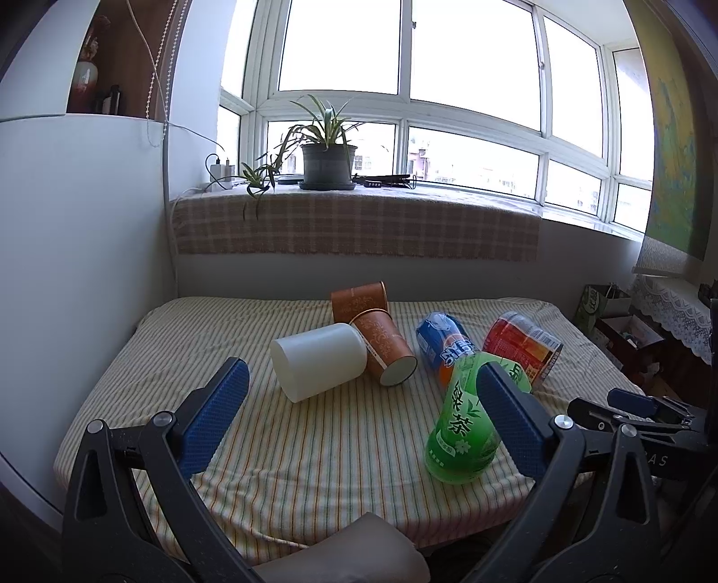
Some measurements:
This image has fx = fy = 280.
Query: If you measured straight from the potted plant at (328, 157) to the red cup at (521, 345) with a ruler, what would you get? Measure in mm. Digits only.
Result: 563
Query: Is the white cup at (319, 363) more remote from the camera than the green tea cup at (467, 431)? Yes or no?
Result: Yes
Query: Which is the more distant of the potted plant at (328, 157) and the striped tablecloth at (314, 440)?
Result: potted plant
Query: distance camera the blue bottle at (444, 345)
Measure in mm. Digits only.
Result: 315
Query: How far apart are point (168, 306) and the striped tablecloth at (314, 440) in real space, point to point? Measure in mm. Digits only.
Result: 417
Query: How much more remote from the camera is point (380, 96) than point (145, 278)? Measure in mm. Digits only.
Result: 641
Query: What is the distance between the camera and the red cup at (521, 345)? Measure in mm. Digits only.
Result: 295
